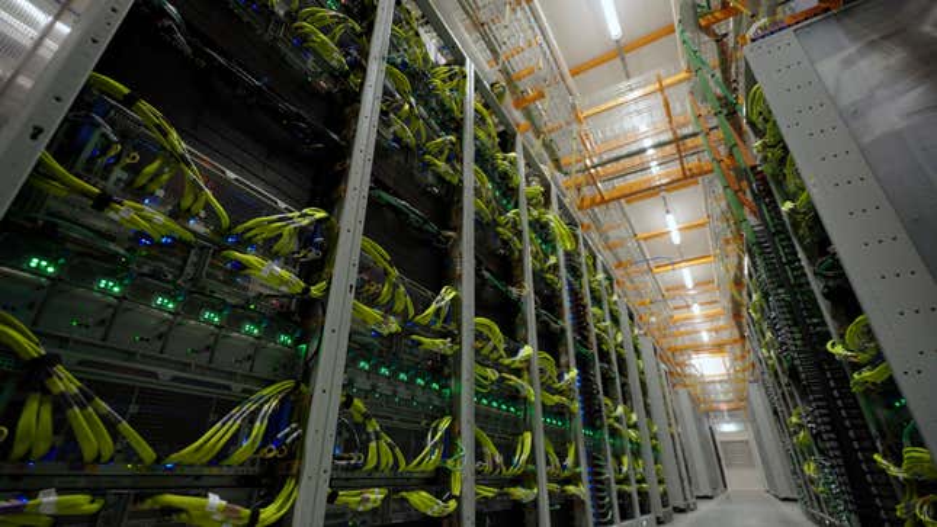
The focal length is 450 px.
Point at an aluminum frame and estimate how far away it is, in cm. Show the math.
Position in the image: (619, 401)
Endpoints: (602, 288), (637, 517)
Span in pixels = sqrt((637 - 602)**2 + (517 - 288)**2) = 232 px
Actual span ~ 205.0 cm
Depth = focal length * actual span / span in pixels = 450 * 205.0 / 232 = 397.6 cm
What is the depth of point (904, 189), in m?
1.99
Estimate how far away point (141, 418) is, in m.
1.66
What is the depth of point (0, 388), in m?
1.49
